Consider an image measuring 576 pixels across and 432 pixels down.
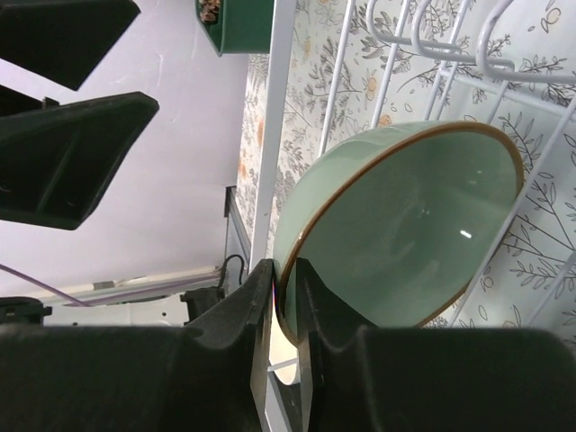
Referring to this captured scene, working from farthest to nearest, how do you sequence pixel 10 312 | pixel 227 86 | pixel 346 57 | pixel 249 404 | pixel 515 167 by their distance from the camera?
pixel 227 86 > pixel 10 312 > pixel 346 57 > pixel 515 167 > pixel 249 404

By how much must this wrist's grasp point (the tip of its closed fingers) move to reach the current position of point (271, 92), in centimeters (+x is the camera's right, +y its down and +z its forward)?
(-0.7, -8.3, 2.6)

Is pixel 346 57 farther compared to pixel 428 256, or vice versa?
pixel 346 57

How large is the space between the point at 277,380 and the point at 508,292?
0.511m

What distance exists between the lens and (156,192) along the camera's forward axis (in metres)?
0.779

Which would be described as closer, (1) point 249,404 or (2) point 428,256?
(1) point 249,404

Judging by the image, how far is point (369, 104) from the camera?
0.958 feet

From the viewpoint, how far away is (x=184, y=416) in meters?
0.039

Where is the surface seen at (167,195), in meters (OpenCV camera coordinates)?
(-0.271, -0.055, 0.796)

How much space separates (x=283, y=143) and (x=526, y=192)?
0.354 meters

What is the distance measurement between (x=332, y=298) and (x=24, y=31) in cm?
22.5

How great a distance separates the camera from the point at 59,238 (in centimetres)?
77.4

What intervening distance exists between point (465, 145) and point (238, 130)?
64.2cm

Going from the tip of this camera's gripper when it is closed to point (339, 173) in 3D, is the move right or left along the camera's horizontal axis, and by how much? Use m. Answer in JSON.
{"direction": "right", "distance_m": 0.019}

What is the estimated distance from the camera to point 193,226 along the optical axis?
34.80 inches

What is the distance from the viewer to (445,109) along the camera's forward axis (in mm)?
219

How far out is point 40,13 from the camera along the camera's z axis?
190 millimetres

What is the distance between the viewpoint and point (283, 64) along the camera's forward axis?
0.170m

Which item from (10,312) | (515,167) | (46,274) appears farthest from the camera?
(46,274)

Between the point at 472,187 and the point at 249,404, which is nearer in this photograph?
the point at 249,404

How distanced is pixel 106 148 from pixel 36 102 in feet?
0.332

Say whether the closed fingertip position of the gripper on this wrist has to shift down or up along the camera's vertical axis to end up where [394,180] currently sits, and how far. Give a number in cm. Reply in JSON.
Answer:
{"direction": "up", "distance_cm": 3.8}

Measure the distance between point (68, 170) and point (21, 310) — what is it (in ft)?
1.323

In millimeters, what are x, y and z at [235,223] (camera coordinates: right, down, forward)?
(-122, 9, 820)

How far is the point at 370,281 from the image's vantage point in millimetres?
193

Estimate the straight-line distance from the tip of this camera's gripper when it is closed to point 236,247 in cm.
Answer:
69.6

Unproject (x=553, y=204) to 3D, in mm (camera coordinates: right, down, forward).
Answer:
(125, -7, 164)
